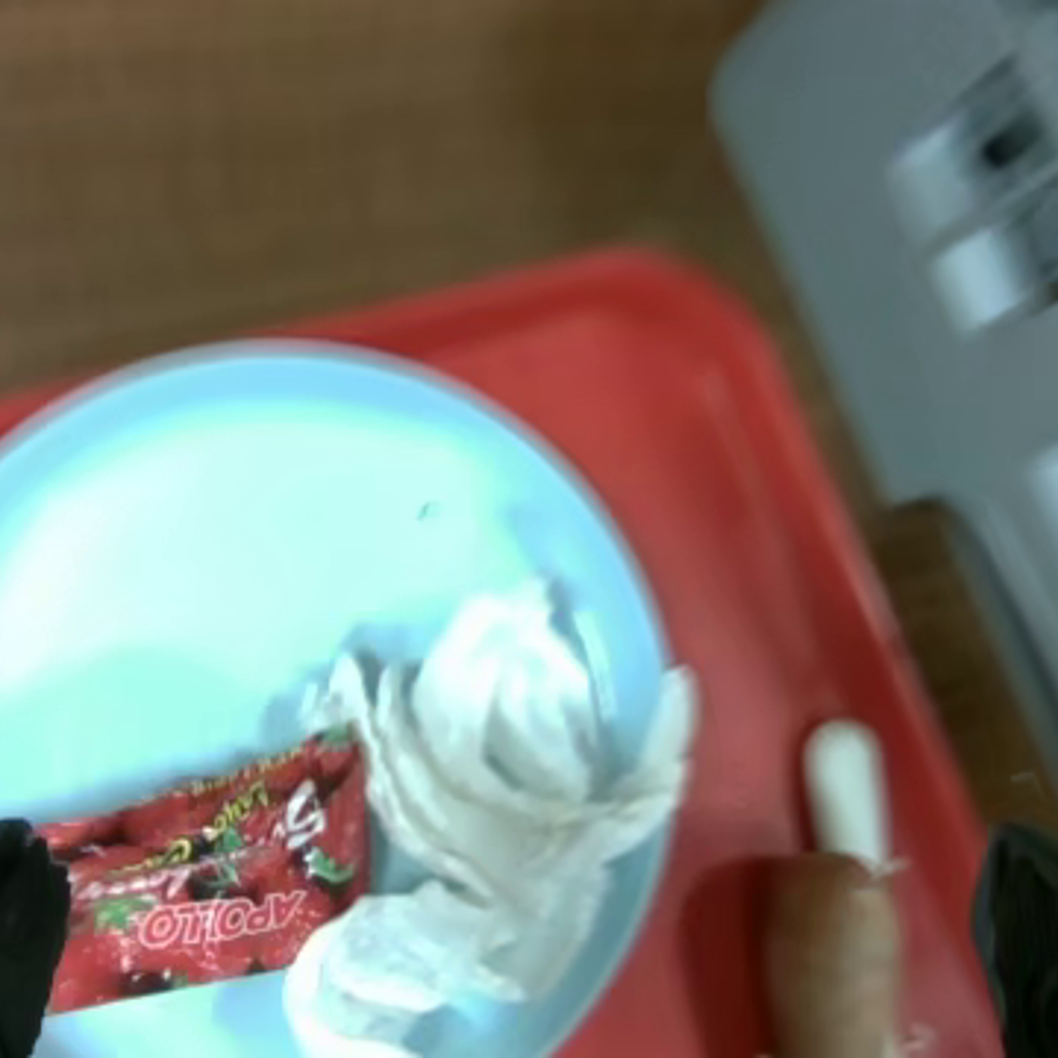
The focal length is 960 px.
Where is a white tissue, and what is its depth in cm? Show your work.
Location: (501, 806)
Endpoints: (479, 994), (508, 596)
Size in pixels = √((508 − 479)² + (994 − 596)²) = 399 px
Physical size ≈ 9.7 cm
Depth = focal length × physical size ÷ size in pixels = 960 × 9.7 ÷ 399 = 23.3 cm
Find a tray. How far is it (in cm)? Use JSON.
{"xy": [606, 342], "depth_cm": 28.3}
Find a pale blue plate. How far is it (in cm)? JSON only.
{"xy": [254, 509], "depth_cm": 23.8}
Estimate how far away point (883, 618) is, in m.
0.281
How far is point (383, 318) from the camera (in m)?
0.252
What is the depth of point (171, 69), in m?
0.260
